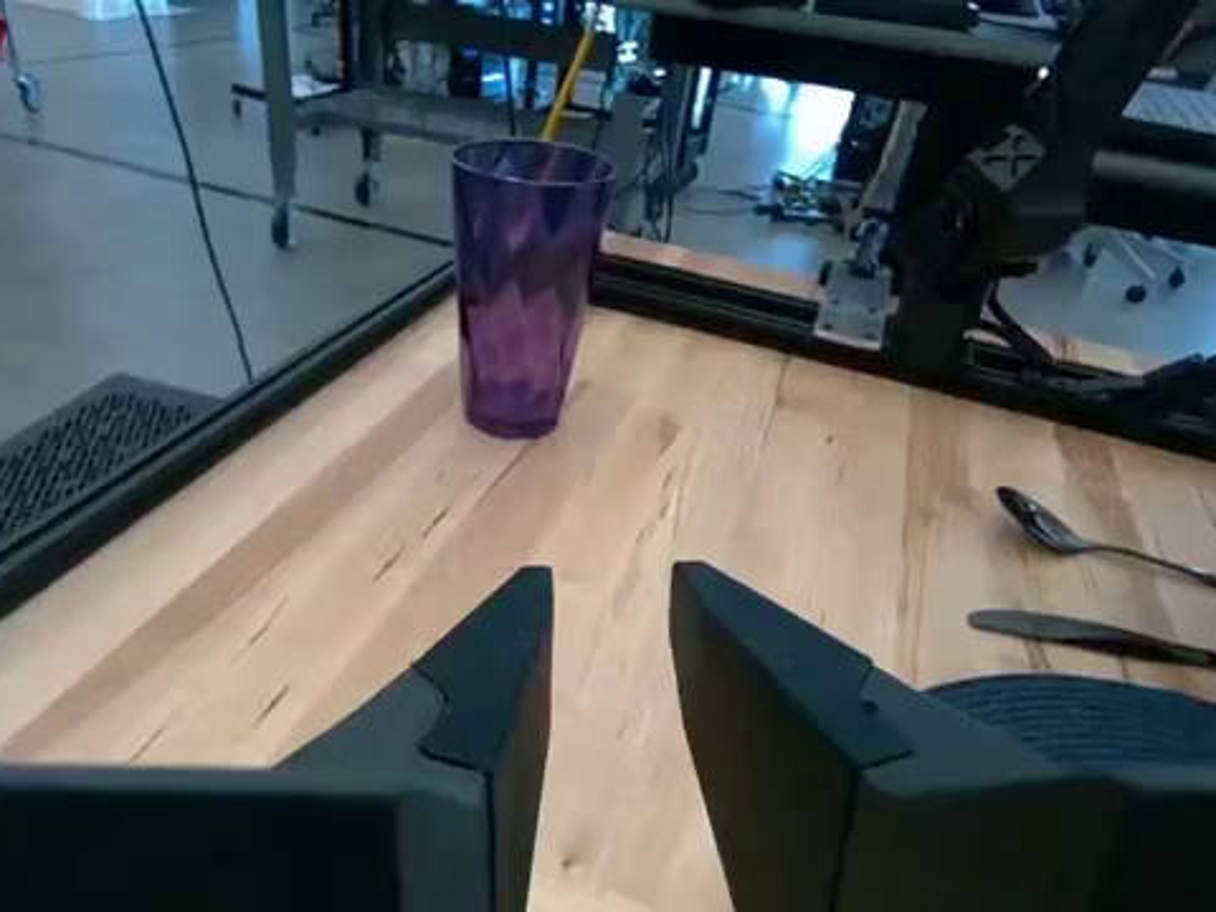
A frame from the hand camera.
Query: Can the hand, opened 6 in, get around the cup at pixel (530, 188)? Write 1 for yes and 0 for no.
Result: 1
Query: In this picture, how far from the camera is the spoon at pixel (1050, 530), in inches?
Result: The depth is 18.2 in.
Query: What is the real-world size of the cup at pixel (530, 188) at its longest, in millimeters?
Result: Around 170 mm long.
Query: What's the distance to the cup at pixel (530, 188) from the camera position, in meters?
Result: 0.407 m, roughly.
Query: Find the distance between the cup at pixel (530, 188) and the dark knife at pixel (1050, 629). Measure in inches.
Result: Roughly 13.3 in.
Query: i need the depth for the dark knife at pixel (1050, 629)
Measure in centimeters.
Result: It's roughly 40.4 cm from the lens.
